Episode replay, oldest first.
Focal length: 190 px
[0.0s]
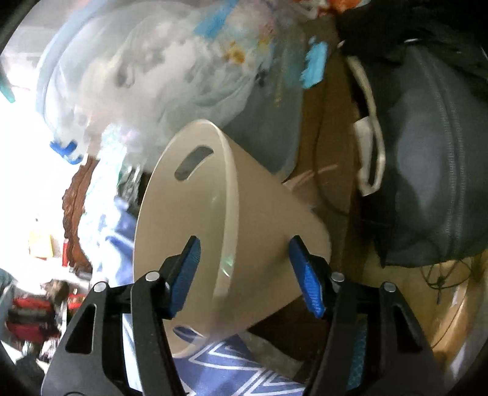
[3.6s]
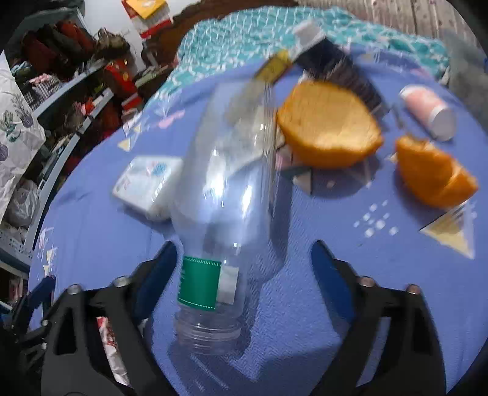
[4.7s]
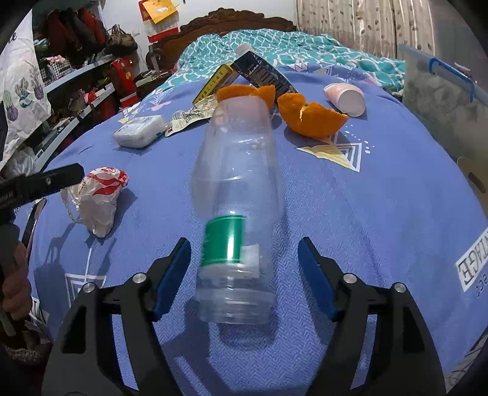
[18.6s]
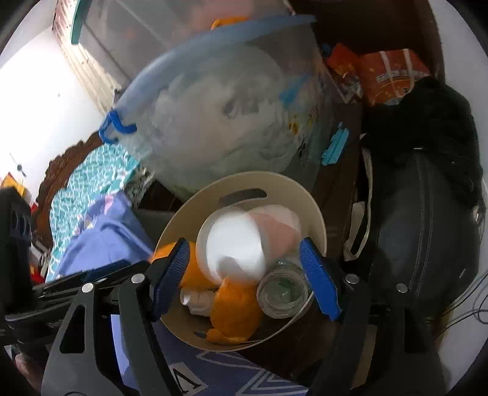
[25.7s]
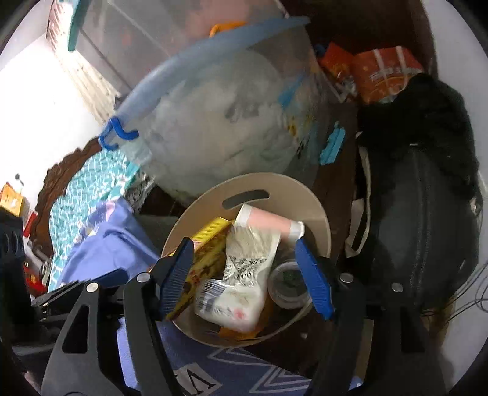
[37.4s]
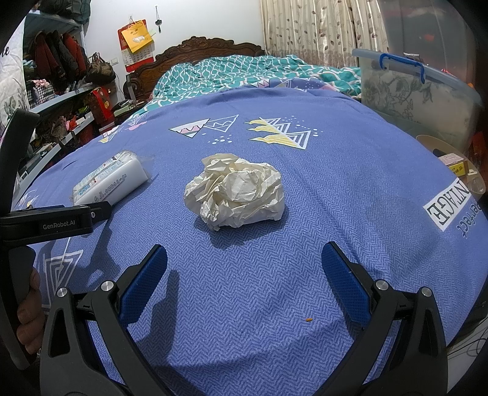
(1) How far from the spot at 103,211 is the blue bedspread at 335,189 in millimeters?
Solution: It comes to 221 millimeters.
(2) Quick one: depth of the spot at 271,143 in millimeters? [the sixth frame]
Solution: Looks like 238 millimeters.
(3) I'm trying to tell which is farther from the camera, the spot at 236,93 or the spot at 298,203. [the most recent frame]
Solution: It would be the spot at 236,93.
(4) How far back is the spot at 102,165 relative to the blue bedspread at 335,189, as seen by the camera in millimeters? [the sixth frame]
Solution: The spot at 102,165 is 31 millimeters farther back.
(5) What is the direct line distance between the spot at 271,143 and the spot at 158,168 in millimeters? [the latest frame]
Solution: Approximately 153 millimeters.
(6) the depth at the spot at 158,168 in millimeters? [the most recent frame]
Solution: 229 millimeters from the camera.
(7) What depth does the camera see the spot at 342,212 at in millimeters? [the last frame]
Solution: Roughly 135 millimeters from the viewpoint.
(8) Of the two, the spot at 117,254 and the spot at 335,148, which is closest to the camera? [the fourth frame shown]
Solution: The spot at 117,254, I think.
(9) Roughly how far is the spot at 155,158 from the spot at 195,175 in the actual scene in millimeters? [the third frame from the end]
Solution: Somewhere around 97 millimeters.
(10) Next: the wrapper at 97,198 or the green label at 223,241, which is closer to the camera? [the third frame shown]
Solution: That would be the green label.
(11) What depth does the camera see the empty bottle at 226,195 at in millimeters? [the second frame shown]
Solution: Maybe 99 millimeters.
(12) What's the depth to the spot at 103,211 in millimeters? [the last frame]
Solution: Roughly 144 millimeters.
